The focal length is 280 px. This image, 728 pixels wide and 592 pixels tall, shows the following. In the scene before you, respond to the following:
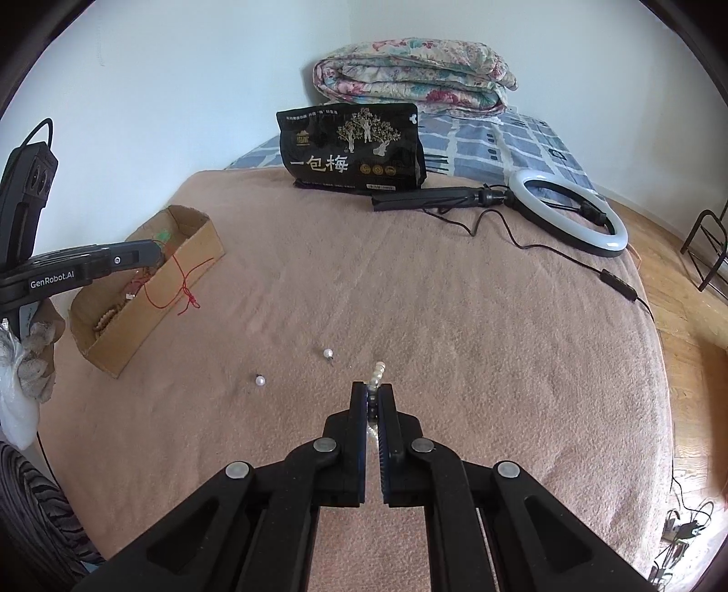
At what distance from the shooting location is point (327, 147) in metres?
0.38

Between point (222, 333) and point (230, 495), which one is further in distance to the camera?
point (222, 333)

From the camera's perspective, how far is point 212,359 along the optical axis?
0.859ft

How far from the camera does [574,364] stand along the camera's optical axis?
0.22 meters

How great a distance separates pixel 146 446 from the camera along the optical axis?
203 mm

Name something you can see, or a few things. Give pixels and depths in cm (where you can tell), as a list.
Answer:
- box (137, 319): 26.2 cm
- cord (182, 285)
- white pearl strand (378, 371)

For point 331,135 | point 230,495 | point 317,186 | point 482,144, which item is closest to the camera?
point 230,495

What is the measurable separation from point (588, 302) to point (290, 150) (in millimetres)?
500

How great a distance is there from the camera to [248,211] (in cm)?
43.3

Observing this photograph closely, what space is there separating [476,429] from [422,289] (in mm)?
156

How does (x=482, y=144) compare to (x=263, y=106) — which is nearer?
(x=482, y=144)

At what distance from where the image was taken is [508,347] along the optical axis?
0.802 feet

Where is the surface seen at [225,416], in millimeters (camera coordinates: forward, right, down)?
(224, -130, 93)

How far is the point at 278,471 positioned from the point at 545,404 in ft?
0.77

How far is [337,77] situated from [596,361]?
45.44 inches

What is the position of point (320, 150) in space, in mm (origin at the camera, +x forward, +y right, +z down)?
(387, -72, -264)

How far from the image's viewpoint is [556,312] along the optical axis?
0.867ft

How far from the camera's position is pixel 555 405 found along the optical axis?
204 millimetres
